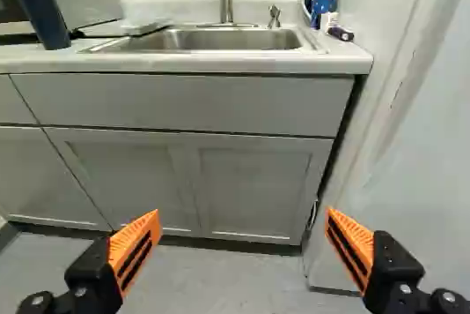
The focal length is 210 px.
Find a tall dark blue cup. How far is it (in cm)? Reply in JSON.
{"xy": [39, 13], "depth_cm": 51.2}
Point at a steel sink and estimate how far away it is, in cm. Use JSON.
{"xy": [216, 39], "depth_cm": 84.0}
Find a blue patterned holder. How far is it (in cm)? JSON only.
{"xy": [323, 0], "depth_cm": 71.8}
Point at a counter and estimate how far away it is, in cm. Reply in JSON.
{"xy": [163, 61], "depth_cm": 49.0}
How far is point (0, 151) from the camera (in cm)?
74.8
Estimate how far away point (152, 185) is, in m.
0.77
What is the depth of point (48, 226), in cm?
108.3
